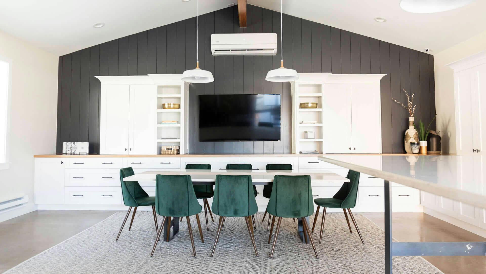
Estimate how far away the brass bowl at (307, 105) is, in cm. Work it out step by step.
Endpoints: (299, 105), (317, 105)
True size ≈ 31.3 cm
Size in the image = 317 − 299 = 18 px
Focal length ≈ 260 px
Depth = focal length × true size / size in the image = 260 × 31.3 / 18 = 452.1 cm
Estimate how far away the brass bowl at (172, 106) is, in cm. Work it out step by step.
Endpoints: (162, 106), (180, 106)
True size ≈ 31.4 cm
Size in the image = 180 − 162 = 18 px
Depth = focal length × true size / size in the image = 260 × 31.4 / 18 = 453.6 cm
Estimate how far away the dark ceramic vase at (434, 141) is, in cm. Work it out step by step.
Endpoints: (433, 130), (434, 154)
True size ≈ 39.0 cm
Size in the image = √((434 − 433)² + (154 − 130)²) = 24 px
Depth = focal length × true size / size in the image = 260 × 39.0 / 24 = 422.5 cm
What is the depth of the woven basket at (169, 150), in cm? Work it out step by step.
Endpoints: (161, 150), (179, 150)
True size ≈ 31.7 cm
Size in the image = 179 − 161 = 18 px
Depth = focal length × true size / size in the image = 260 × 31.7 / 18 = 457.9 cm
